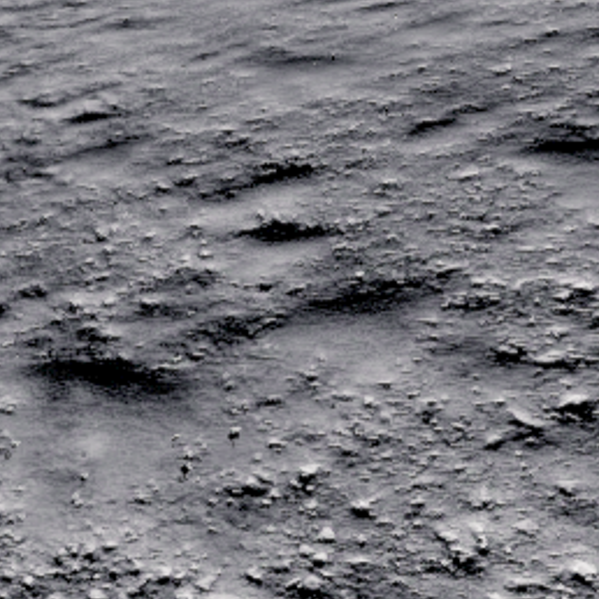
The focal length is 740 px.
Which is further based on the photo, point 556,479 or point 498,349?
point 498,349

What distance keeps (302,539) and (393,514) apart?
42 cm

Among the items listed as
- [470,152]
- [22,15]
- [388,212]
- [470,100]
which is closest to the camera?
[388,212]

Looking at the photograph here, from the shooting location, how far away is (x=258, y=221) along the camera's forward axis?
601 centimetres

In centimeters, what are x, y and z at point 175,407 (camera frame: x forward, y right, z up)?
(415, -70, -61)

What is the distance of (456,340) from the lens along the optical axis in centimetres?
444

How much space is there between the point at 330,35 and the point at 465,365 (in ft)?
21.9

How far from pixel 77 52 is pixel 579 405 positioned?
9.79 m

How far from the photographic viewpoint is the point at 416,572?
3.07 metres

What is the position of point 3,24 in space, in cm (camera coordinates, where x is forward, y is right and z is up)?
(1423, -551, 497)

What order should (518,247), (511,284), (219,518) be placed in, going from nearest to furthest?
(219,518)
(511,284)
(518,247)

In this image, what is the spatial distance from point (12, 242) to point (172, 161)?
178 centimetres

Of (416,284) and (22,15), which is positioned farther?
(22,15)

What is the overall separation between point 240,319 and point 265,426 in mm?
1085

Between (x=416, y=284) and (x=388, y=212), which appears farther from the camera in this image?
(x=388, y=212)

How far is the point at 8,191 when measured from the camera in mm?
7278

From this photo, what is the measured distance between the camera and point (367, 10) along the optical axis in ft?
34.9

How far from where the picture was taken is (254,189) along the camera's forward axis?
6.53m

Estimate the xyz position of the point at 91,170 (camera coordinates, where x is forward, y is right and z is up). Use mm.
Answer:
(7417, -2049, 1224)

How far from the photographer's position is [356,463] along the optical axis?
3.65 metres

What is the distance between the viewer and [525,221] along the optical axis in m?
5.49

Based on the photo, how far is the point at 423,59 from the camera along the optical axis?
8.66 metres

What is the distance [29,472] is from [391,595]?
2028mm
